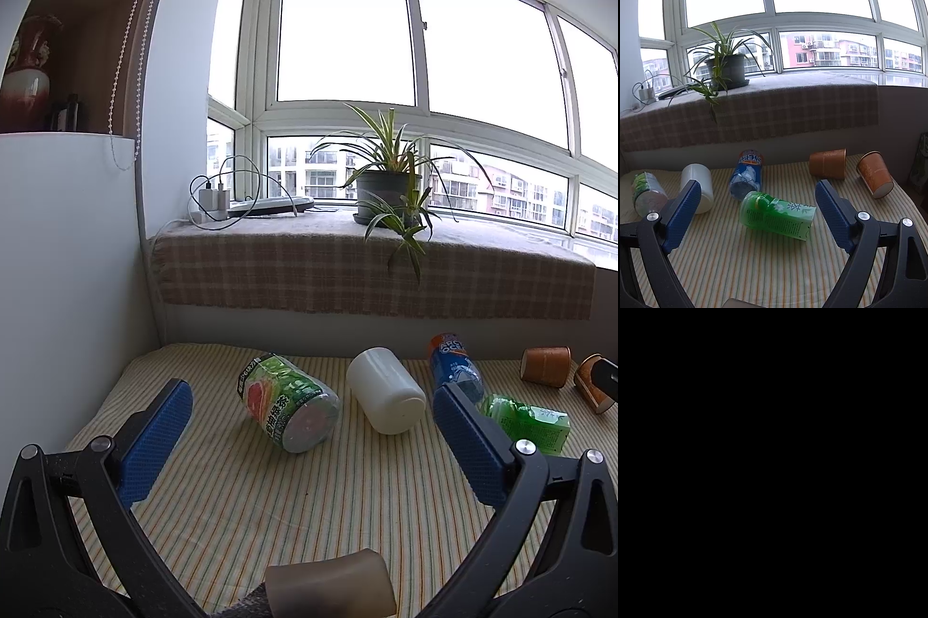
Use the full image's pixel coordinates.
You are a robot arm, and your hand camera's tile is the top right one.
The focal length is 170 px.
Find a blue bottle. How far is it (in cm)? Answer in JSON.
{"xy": [746, 176], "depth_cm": 31.2}
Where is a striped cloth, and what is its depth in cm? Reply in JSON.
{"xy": [761, 261], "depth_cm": 20.1}
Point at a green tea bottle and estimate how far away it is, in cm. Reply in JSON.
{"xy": [778, 216], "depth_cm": 22.3}
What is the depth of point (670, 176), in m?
0.437
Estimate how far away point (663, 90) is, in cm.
93.2
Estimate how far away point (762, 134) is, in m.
0.453
